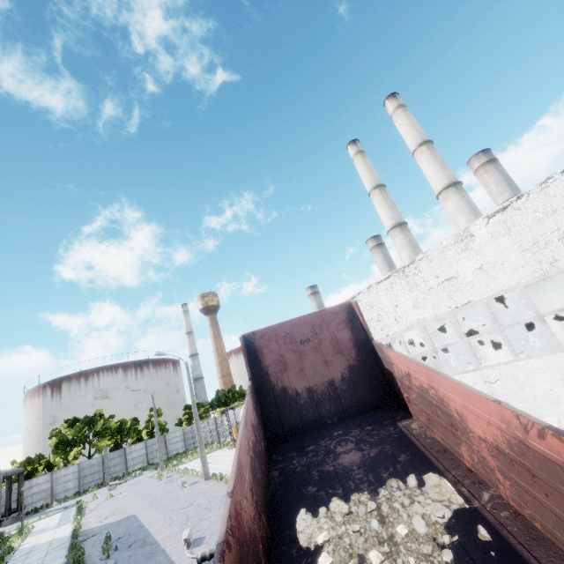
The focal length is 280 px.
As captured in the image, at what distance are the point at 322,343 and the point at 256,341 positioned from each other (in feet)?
5.42

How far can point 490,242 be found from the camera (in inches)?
421

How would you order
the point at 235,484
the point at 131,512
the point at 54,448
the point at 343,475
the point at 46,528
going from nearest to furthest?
1. the point at 235,484
2. the point at 343,475
3. the point at 131,512
4. the point at 46,528
5. the point at 54,448

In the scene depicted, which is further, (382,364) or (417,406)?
(382,364)

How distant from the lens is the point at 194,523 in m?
13.0

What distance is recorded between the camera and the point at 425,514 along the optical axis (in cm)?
349

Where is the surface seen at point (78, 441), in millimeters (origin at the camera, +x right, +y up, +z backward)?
(-31401, -24590, -43594)

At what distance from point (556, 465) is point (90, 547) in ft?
68.8

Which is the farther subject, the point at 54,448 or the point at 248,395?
the point at 54,448

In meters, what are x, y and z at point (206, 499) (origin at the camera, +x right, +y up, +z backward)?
(-4.36, -12.57, -16.31)

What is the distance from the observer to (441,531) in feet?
10.6

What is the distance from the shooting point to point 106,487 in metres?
35.7

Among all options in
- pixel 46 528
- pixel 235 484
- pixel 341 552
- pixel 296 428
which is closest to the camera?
pixel 235 484

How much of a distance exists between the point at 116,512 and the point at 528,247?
29193 millimetres

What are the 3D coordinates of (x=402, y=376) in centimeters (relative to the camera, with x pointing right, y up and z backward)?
(233, -184, -547)

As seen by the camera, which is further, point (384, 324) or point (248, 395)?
point (384, 324)

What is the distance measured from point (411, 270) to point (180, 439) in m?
49.4

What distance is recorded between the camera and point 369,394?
6.49 metres

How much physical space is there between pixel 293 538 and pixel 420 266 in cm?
1180

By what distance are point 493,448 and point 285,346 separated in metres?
4.46

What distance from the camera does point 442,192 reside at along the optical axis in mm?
30000

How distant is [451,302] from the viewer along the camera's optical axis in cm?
1190

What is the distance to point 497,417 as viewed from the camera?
3.10 m
